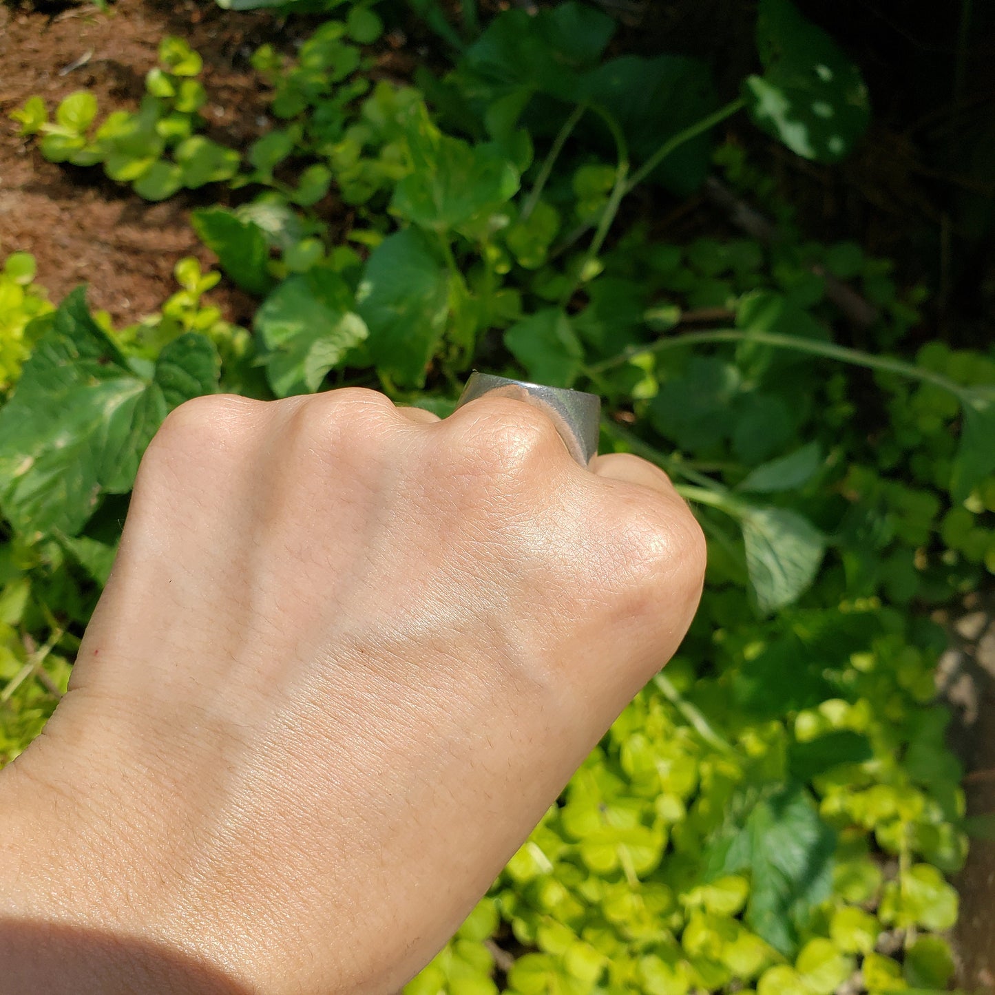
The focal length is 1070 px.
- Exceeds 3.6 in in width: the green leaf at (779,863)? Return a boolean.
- false
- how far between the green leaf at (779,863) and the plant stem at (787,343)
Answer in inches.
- 7 in
